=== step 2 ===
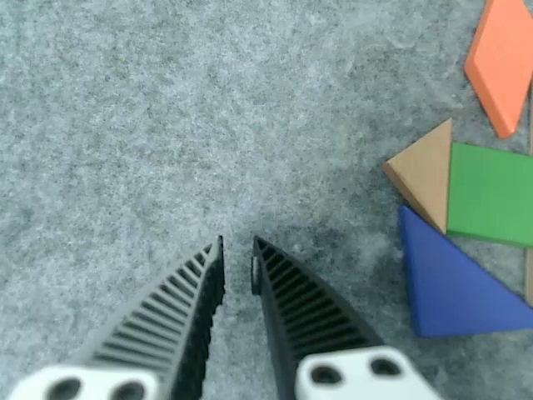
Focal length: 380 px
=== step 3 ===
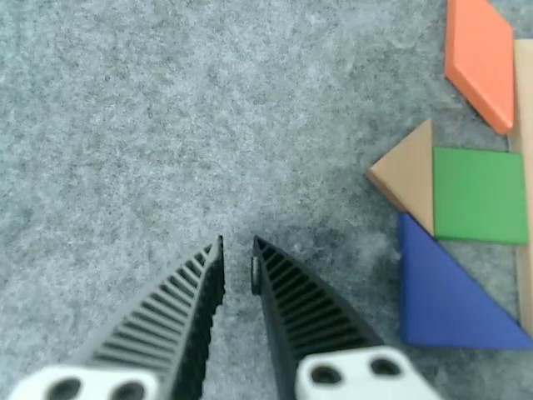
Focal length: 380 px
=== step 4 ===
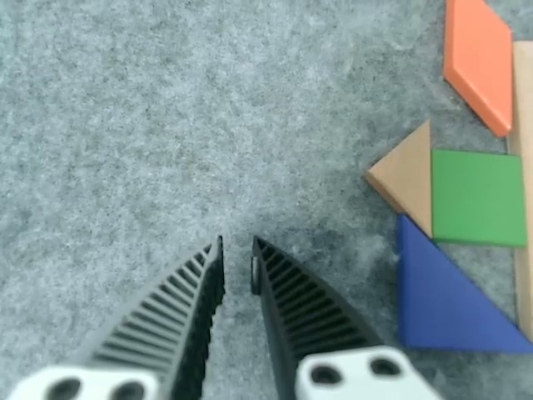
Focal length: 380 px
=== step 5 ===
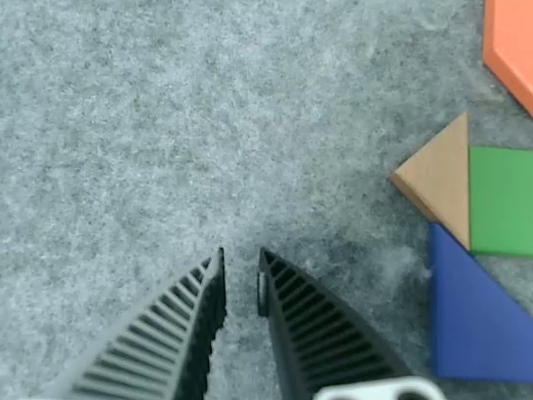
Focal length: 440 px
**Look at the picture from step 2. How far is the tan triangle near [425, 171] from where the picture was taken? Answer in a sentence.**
The z-distance from the camera to the tan triangle near [425, 171] is 146 millimeters.

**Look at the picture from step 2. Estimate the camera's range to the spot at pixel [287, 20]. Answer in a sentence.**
The distance from the camera to the spot at pixel [287, 20] is 173 millimeters.

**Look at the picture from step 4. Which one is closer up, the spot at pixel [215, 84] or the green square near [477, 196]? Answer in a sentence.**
Between the spot at pixel [215, 84] and the green square near [477, 196], the lens is nearest to the green square near [477, 196].

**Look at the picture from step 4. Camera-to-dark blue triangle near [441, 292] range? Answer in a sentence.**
Measured from the camera, the dark blue triangle near [441, 292] is 137 millimeters away.

